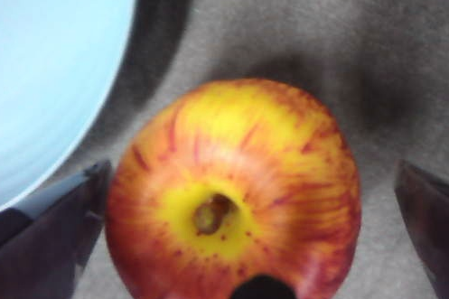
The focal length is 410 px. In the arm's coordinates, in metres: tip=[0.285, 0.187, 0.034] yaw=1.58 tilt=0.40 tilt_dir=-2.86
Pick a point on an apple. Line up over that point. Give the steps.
Apple: at (236, 193)
Spot straight below the gripper: (256, 171)
Error right in the image: about -0.001 m
Error up in the image: about 0.001 m
Image right, in the arm's axes = (cos(yaw), sin(yaw)) = (cos(1.58), sin(1.58)) = (-0.009, 1.000)
Image up, in the arm's axes = (-sin(yaw), cos(yaw)) = (-1.000, -0.009)
Move = error right * image right + error up * image up = -0.001 * (-0.009, 1.000) + 0.001 * (-1.000, -0.009) = (-0.001, -0.001) m
Goal = tip + move = (0.285, 0.187) + (-0.001, -0.001) = (0.284, 0.186) m
Length of the move = sqrt((-0.001)^2 + (-0.001)^2) = 0.001 m
Lined up before the move (within 0.02 m)? 0.001 < 0.02, so yes
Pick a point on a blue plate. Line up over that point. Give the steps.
Blue plate: at (32, 31)
Spot straight below the gripper: (256, 171)
Error right in the image: about -0.095 m
Error up in the image: about 0.050 m
Image right, in the arm's axes = (cos(yaw), sin(yaw)) = (cos(1.58), sin(1.58)) = (-0.009, 1.000)
Image up, in the arm's axes = (-sin(yaw), cos(yaw)) = (-1.000, -0.009)
Move = error right * image right + error up * image up = -0.095 * (-0.009, 1.000) + 0.050 * (-1.000, -0.009) = (-0.049, -0.095) m
Goal = tip + move = (0.285, 0.187) + (-0.049, -0.095) = (0.236, 0.092) m
Length of the move = sqrt((-0.049)^2 + (-0.095)^2) = 0.107 m
Lined up before the move (within 0.02 m)? 0.107 >= 0.02, so no
